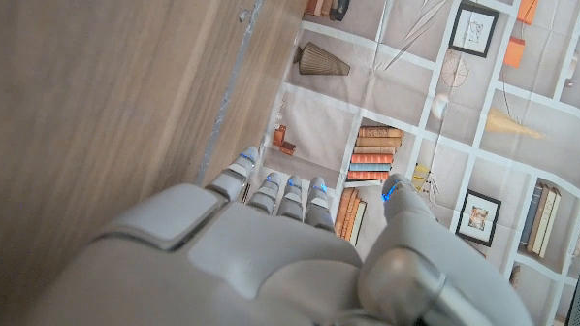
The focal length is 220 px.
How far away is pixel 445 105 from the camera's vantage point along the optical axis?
1.661 ft

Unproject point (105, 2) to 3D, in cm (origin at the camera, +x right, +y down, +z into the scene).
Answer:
(-8.1, -6.6, 10.2)

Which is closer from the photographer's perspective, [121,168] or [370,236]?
[121,168]

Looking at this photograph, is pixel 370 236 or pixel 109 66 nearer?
pixel 109 66

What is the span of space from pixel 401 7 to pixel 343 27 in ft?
0.477

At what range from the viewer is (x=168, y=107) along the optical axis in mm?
164

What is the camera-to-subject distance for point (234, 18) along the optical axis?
0.710ft

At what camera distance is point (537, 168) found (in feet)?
1.641

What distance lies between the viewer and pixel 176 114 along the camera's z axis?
174 mm

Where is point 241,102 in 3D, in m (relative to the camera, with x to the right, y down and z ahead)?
(-0.066, -0.078, 0.307)

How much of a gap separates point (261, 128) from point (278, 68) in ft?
0.397

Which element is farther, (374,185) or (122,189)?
(374,185)

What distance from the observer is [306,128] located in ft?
1.703

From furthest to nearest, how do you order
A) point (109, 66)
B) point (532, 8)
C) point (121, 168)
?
point (532, 8), point (121, 168), point (109, 66)

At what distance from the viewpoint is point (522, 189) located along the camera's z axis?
0.502m

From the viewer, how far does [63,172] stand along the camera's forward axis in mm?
107

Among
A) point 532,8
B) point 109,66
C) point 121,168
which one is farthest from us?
point 532,8

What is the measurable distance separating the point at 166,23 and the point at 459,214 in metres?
0.648

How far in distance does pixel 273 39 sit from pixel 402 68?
0.339 metres

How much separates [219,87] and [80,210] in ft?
0.495

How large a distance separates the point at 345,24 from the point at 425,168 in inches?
14.81

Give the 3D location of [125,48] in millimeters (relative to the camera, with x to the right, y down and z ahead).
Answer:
(-84, -55, 117)

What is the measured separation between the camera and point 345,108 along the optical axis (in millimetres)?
516
